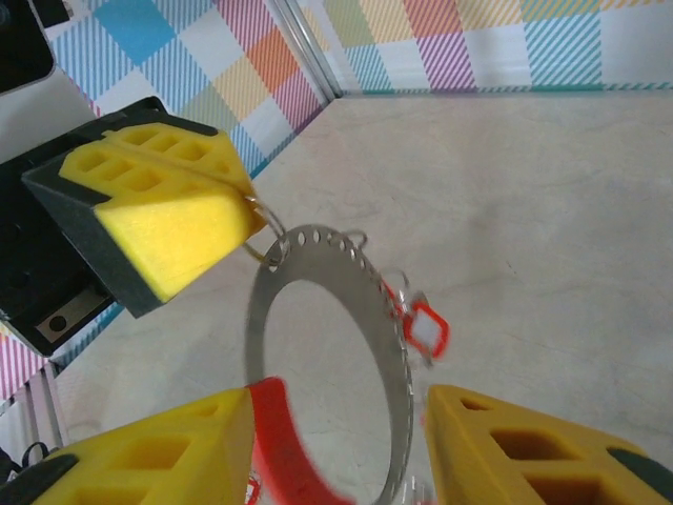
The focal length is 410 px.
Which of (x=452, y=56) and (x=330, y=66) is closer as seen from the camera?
(x=452, y=56)

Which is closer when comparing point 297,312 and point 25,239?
point 25,239

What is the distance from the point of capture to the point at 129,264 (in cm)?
11.8

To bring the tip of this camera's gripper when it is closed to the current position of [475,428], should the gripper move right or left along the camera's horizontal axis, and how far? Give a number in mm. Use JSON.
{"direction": "right", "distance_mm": 23}

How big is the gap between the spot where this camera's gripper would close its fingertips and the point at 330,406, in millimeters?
306

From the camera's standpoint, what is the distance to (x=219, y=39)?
72.0 cm

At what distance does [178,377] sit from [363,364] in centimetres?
25.1

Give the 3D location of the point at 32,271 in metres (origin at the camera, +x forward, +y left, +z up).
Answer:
(0.141, 0.103, -0.006)

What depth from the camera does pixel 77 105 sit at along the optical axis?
162 millimetres

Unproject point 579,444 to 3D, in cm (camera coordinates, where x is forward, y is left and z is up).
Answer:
(6.4, -3.9, -3.0)

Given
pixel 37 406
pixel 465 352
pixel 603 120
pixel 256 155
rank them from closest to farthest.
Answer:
pixel 465 352 < pixel 603 120 < pixel 37 406 < pixel 256 155

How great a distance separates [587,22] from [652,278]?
0.321 m

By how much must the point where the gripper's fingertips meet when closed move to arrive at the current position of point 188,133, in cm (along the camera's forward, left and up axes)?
(4.4, 4.9, 7.5)

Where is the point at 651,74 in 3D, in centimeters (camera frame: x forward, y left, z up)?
(46.1, -36.0, 20.2)

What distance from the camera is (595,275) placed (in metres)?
0.342

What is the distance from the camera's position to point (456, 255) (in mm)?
426

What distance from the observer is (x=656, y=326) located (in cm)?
29.6

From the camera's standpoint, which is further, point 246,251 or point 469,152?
point 246,251

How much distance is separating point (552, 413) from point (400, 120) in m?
0.493

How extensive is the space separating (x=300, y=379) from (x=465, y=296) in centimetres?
18.2

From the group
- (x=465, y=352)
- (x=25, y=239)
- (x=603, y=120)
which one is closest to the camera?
(x=25, y=239)

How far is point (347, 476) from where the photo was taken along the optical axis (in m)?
0.331

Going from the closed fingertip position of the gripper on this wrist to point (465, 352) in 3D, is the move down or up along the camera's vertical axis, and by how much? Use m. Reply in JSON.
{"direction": "down", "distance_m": 0.050}

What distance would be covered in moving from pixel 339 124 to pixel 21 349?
0.652 meters

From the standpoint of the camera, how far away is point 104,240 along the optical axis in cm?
11.6

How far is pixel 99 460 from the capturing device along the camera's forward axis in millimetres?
63

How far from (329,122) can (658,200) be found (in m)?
0.543
